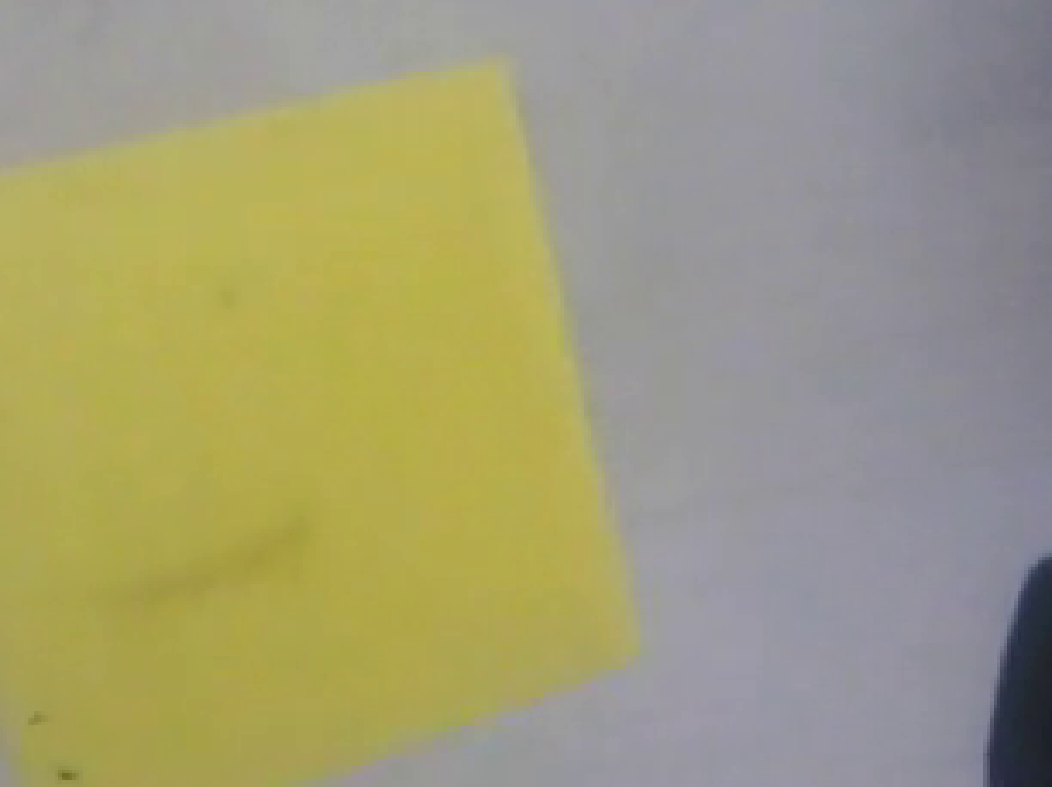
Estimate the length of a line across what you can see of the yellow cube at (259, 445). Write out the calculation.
Real span ≈ 5.9 cm
Endpoints: (182, 135), (341, 772)
Span in the image = √((341 - 182)² + (772 - 135)²) = 657 px
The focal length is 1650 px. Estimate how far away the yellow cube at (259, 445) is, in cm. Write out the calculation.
Depth = focal length × real span / span in the image = 1650 × 5.9 / 657 = 14.8 cm
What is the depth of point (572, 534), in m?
0.157
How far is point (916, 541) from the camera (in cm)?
23.7
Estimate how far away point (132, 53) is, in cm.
20.6
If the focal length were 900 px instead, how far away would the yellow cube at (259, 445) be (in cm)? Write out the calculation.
Depth = focal length × real span / span in the image = 900 × 5.9 / 657 = 8.1 cm
